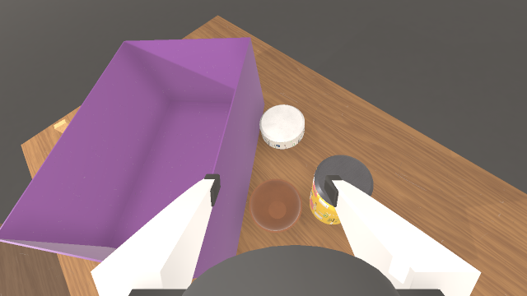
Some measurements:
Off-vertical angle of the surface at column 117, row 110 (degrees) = 0
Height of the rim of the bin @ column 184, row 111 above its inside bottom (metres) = 0.159
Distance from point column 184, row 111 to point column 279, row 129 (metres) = 0.237
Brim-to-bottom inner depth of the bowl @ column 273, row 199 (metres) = 0.040
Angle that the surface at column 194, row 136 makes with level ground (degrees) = 0
